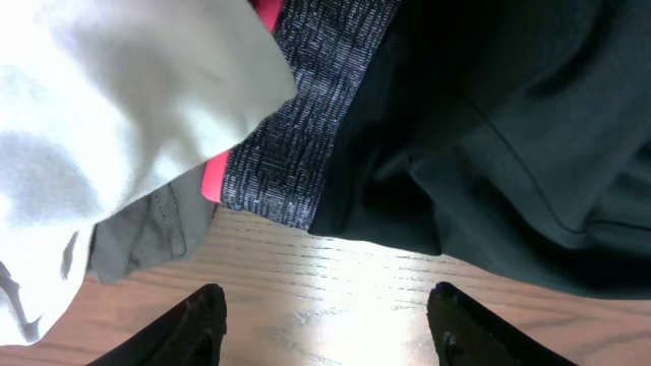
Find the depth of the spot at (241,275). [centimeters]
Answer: 21.1 cm
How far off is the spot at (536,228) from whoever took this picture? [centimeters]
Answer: 18.1 cm
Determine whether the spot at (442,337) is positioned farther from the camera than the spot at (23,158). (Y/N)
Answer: Y
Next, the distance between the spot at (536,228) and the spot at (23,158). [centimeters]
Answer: 21.2 cm
